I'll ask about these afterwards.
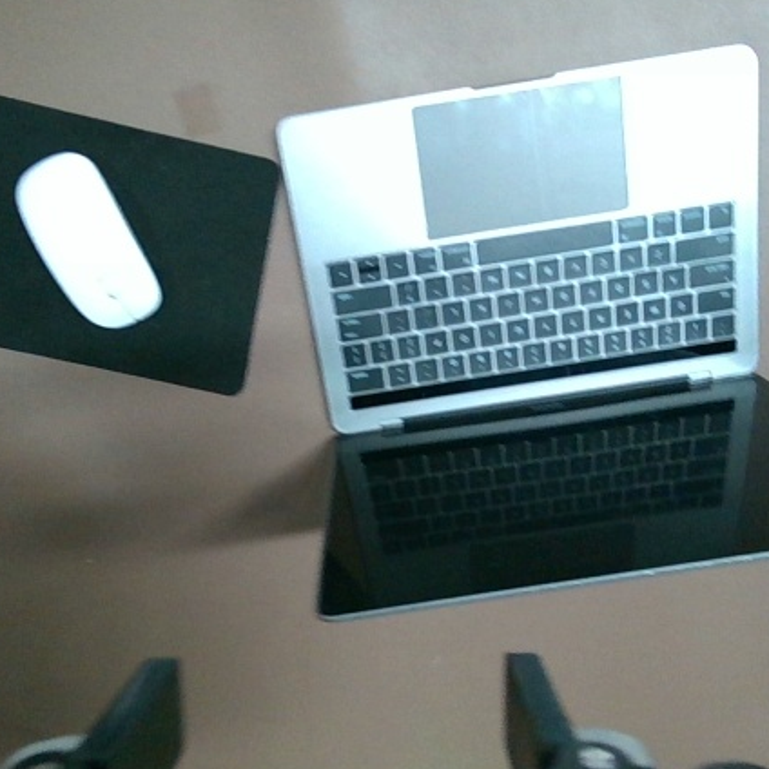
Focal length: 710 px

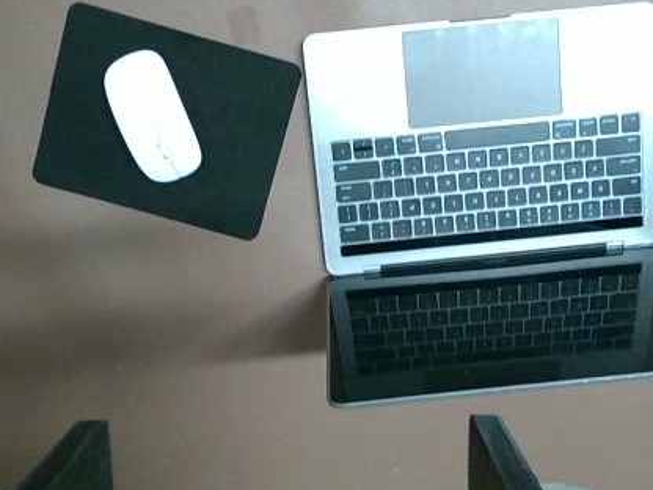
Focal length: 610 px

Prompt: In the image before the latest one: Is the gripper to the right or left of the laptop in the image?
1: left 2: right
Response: 1

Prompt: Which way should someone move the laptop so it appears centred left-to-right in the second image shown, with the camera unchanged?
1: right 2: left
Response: 2

